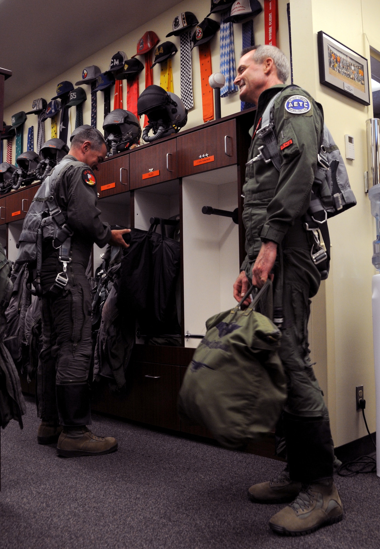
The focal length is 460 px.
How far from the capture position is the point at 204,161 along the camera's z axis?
2.65 m

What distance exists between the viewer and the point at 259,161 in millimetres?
1720

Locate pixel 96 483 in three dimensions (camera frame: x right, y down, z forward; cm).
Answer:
(-40, 89, 195)

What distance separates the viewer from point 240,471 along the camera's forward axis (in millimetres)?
2076

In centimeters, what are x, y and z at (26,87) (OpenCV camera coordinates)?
(-194, -223, 542)

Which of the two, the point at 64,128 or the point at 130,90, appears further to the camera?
the point at 64,128

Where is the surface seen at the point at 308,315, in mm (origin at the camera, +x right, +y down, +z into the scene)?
(431, 148, 1665)

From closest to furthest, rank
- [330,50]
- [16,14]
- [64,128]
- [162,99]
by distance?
1. [330,50]
2. [162,99]
3. [16,14]
4. [64,128]

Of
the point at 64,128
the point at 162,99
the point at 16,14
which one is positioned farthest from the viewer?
the point at 64,128

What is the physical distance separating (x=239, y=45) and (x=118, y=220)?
158cm

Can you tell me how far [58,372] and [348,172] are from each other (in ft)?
6.04

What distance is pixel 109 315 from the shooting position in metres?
2.87

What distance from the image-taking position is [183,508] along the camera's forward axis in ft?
5.53

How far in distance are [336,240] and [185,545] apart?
1.51m

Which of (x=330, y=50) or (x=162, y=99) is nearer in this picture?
(x=330, y=50)

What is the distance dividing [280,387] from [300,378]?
0.22 meters

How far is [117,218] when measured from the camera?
3.61 meters

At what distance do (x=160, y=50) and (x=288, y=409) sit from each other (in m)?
3.24

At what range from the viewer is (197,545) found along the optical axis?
4.66 ft

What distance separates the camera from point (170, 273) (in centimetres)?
284

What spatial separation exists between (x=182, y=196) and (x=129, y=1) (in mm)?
2086

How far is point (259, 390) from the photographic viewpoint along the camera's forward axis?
1.34 metres

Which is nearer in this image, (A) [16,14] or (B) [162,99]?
(B) [162,99]
